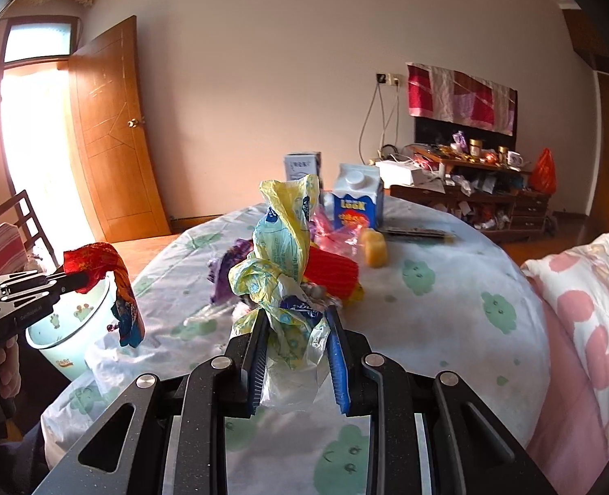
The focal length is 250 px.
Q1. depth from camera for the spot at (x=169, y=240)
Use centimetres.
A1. 179.6 centimetres

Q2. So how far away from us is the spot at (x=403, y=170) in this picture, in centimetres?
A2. 124.1 centimetres

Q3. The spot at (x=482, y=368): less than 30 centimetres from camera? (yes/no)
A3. Yes

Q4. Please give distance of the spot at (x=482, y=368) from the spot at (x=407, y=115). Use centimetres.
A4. 175.5 centimetres

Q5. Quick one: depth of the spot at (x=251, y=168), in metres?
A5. 1.737 metres

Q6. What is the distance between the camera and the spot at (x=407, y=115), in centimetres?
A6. 147.6 centimetres

